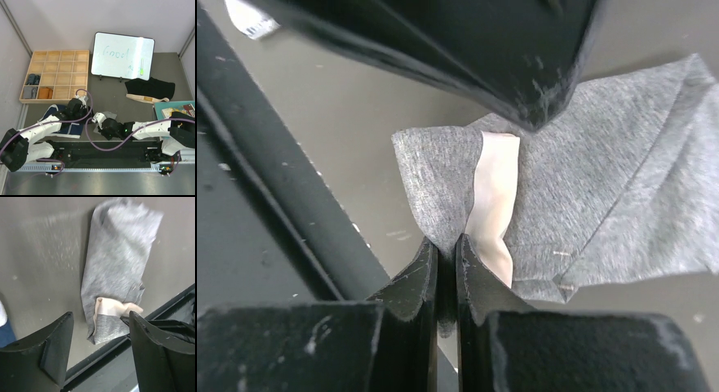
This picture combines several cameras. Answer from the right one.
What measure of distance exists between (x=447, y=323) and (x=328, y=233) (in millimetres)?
99

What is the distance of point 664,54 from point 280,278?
0.745 feet

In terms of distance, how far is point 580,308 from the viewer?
0.17 meters

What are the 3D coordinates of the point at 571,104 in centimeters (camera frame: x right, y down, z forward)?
(5.3, -4.4, 14.9)

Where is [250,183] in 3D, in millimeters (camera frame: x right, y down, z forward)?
(-115, -8, 175)

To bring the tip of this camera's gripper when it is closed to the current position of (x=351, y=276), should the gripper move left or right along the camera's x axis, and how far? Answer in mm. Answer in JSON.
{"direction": "left", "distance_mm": 56}

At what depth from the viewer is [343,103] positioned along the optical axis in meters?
0.16

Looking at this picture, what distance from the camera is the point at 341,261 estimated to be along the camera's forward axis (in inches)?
6.97

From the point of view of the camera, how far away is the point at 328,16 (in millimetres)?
43

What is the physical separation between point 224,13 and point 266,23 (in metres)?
0.03

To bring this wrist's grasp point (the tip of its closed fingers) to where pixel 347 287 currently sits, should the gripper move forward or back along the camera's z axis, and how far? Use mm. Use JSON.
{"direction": "forward", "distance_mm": 31}

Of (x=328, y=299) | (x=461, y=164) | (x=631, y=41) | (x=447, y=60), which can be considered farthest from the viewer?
(x=328, y=299)

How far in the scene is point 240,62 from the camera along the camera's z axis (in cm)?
16.7

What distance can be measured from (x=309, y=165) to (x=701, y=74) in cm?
19.9

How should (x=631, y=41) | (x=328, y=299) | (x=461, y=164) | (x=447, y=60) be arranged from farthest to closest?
(x=328, y=299) > (x=631, y=41) > (x=461, y=164) > (x=447, y=60)

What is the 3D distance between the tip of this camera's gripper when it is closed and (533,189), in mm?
47

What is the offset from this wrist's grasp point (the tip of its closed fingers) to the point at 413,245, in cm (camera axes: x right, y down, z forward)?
(-2.0, 0.4, 2.0)

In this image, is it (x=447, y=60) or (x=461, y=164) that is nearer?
(x=447, y=60)

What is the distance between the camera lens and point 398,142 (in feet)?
0.42

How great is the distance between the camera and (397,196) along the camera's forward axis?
16.7cm

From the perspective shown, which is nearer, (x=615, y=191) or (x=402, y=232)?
(x=615, y=191)

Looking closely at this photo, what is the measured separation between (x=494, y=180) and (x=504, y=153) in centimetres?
1.3

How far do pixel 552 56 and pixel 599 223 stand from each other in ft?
0.33

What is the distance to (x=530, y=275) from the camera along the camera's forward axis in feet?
0.50

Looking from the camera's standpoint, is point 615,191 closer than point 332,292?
Yes

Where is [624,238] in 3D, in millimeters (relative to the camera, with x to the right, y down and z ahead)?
(78, 18, 148)

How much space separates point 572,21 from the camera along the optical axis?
0.211ft
